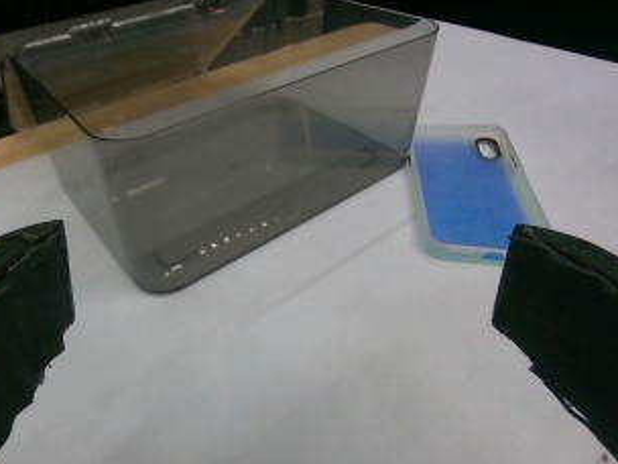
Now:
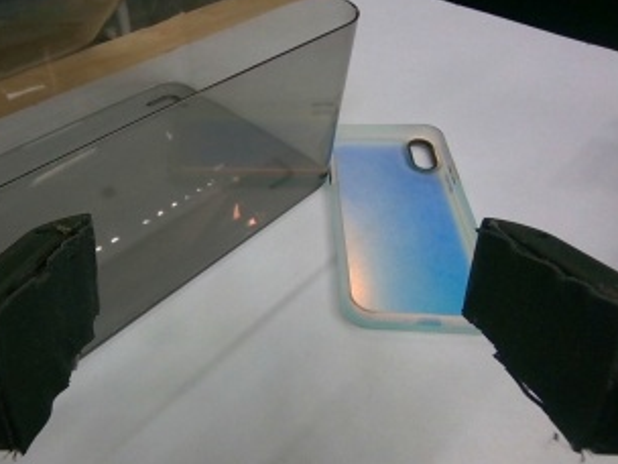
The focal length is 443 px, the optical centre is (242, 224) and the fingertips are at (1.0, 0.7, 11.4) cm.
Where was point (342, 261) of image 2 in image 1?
[422, 214]
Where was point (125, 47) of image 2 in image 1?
[234, 72]
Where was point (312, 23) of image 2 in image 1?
[395, 41]
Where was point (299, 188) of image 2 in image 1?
[384, 168]
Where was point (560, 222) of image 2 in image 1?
[611, 200]
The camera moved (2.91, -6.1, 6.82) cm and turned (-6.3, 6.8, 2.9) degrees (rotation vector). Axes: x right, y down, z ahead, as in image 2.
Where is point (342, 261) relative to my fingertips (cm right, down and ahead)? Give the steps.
Match in image 1: (422, 214)
Lens distortion: small
Corrected for the turn = (422, 214) rotated by (6.3, -6.8, -2.9) degrees = (363, 159)
Disparity in y = 159 - 261 = -102 px
Pixels from centre = 159 - 224 = -65 px
Depth = (focal length · move down - pixels from centre · move ahead) / disparity = (443 · (-6.1) - (-65) · 6.82) / (-102) = (-2702.3 - (-443.3)) / (-102) = -2259 / (-102) = 22.1 cm
Right of the camera = (x - centre x) · depth / focal length = (342 - 242) · 22.1 / 443 = 5.0 cm
Down from the camera = (y - centre y) · depth / focal length = (261 - 224) · 22.1 / 443 = 1.8 cm
Offset = (right, down, depth) - fingertips = (5.0, 1.8, 22.1) - (1.0, 0.7, 11.4) = (4.0, 1.1, 10.7) cm
Is that point where the fingertips would close? no
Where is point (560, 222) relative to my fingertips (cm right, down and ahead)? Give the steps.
Match in image 1: (611, 200)
Lens distortion: small
Corrected for the turn = (611, 200) rotated by (6.3, -6.8, -2.9) degrees = (531, 139)
Disparity in y = 139 - 222 = -83 px
Pixels from centre = 139 - 224 = -85 px
Depth = (focal length · move down - pixels from centre · move ahead) / disparity = (443 · (-6.1) - (-85) · 6.82) / (-83) = (-2702.3 - (-579.7)) / (-83) = -2122.6 / (-83) = 25.6 cm
Right of the camera ≈ 18.6 cm
Down from the camera ≈ -0.1 cm
Offset = (right, down, depth) - fingertips = (18.6, -0.1, 25.6) - (1.0, 0.7, 11.4) = (17.6, -0.8, 14.2) cm
Is that point where the fingertips would close? no
